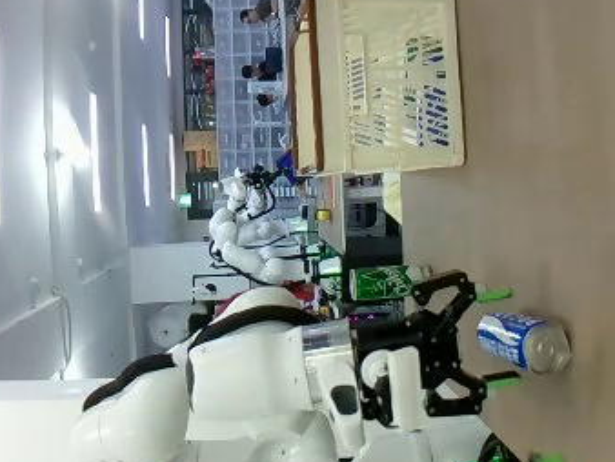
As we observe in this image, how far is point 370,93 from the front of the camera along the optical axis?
2.693ft

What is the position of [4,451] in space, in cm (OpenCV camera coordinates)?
(-75.8, 54.5, 147.6)

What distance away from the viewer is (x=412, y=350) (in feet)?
1.893

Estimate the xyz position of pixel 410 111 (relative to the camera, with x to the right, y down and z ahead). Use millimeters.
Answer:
(130, -151, 824)

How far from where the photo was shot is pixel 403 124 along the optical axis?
82.5 centimetres

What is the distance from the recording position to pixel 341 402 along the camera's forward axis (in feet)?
1.961

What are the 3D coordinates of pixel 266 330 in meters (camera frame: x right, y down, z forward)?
(-0.040, 0.096, 0.640)

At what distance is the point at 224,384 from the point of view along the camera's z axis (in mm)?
625

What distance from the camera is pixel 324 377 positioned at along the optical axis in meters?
0.605

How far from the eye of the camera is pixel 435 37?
32.25 inches

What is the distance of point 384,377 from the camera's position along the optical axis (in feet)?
1.902

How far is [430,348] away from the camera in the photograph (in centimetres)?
60.8
